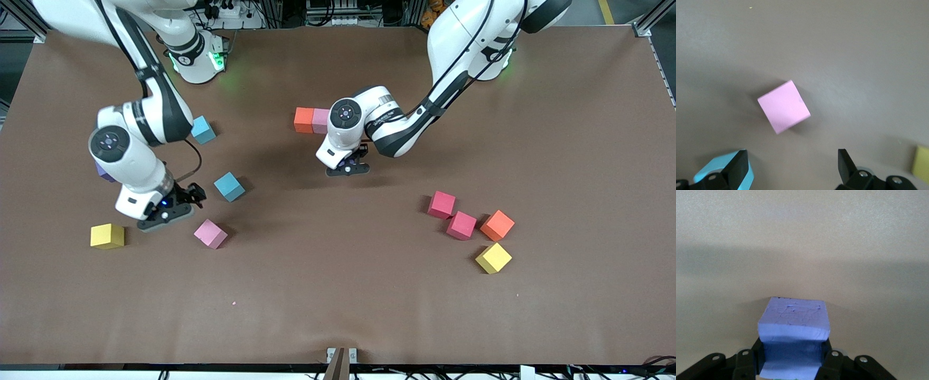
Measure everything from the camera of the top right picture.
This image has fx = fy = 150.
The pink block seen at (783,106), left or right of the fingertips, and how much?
18 mm left
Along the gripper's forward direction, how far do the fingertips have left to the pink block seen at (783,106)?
69 mm
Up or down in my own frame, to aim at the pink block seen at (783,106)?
up
